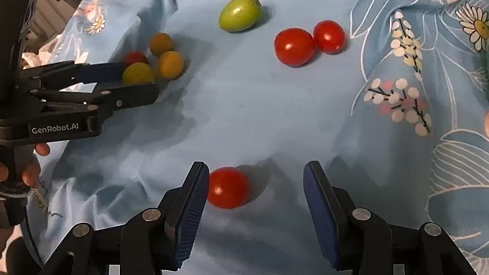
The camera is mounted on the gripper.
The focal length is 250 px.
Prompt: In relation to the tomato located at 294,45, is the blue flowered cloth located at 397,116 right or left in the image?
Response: Right

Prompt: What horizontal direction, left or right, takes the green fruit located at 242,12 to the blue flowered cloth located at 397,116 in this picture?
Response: Right

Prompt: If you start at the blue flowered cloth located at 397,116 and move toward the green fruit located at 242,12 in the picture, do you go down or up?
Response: Up

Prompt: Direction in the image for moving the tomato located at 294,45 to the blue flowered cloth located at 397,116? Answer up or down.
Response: Down

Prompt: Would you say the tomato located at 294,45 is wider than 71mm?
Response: Nope

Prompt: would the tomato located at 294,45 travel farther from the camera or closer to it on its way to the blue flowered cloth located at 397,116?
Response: Closer

